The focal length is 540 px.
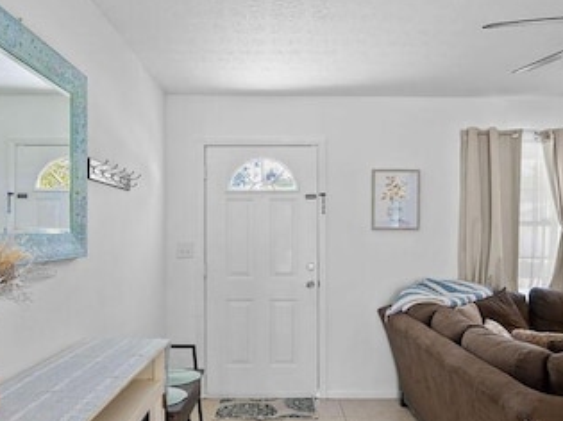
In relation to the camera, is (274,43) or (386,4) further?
(274,43)

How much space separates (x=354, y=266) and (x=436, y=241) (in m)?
0.72

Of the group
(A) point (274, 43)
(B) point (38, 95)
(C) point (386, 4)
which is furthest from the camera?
(A) point (274, 43)

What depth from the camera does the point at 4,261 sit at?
140 centimetres

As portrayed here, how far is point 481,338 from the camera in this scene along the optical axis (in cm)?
249

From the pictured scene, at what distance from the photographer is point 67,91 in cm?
227

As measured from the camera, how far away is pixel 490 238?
4.40 meters

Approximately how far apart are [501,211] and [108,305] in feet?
10.4

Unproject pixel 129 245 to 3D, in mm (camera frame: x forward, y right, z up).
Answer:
(3357, -933, -222)

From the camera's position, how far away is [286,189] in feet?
14.9

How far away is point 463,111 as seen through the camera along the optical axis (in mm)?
4596

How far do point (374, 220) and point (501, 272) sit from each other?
3.62 ft

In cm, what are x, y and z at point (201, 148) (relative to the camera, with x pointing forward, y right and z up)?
(454, -66, 50)

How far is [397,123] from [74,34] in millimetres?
2829

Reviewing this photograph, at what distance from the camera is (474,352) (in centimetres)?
248

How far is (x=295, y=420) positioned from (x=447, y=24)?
2.80 m

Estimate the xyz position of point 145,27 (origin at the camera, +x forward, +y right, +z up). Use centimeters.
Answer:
(309, -75, 101)

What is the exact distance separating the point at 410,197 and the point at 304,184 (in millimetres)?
883

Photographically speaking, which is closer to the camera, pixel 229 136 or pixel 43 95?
pixel 43 95

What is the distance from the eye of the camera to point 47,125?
209 cm

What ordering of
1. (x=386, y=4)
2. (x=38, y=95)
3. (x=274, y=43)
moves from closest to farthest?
1. (x=38, y=95)
2. (x=386, y=4)
3. (x=274, y=43)

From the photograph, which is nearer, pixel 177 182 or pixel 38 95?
pixel 38 95

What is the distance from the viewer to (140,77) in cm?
370
